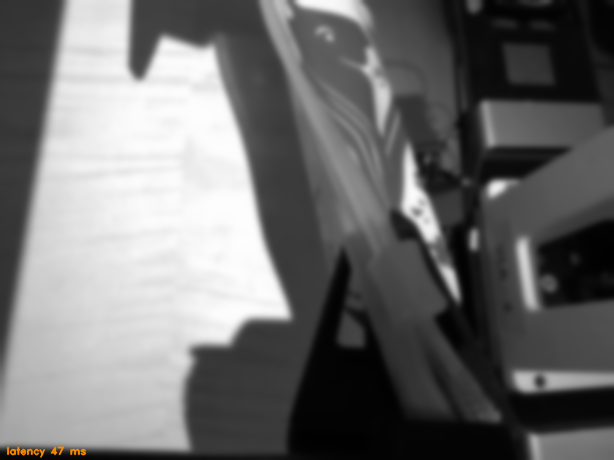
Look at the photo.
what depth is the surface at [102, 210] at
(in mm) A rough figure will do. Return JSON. {"result_mm": 246}
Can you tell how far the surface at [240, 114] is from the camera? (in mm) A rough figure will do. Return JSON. {"result_mm": 272}
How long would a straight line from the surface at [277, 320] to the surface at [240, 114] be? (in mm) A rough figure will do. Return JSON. {"result_mm": 133}
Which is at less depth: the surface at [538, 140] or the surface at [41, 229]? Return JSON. {"result": "surface at [41, 229]"}
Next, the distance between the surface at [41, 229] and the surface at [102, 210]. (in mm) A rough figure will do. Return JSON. {"result_mm": 31}
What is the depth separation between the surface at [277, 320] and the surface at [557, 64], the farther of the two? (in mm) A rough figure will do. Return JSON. {"result_mm": 196}
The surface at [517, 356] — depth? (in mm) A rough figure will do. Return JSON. {"result_mm": 343}
